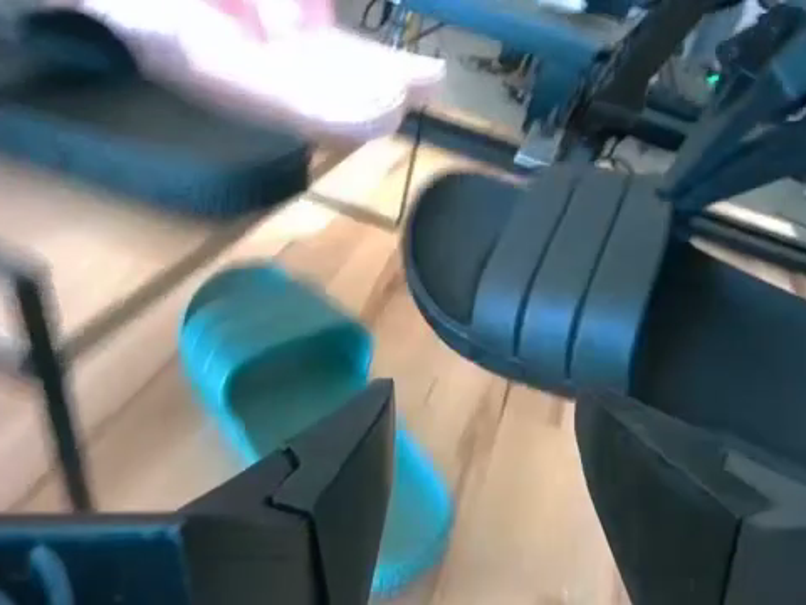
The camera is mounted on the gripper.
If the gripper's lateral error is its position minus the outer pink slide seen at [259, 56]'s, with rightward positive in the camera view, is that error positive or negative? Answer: positive
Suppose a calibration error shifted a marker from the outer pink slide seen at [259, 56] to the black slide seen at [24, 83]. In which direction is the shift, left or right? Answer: left
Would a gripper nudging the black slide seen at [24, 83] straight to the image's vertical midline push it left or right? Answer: right
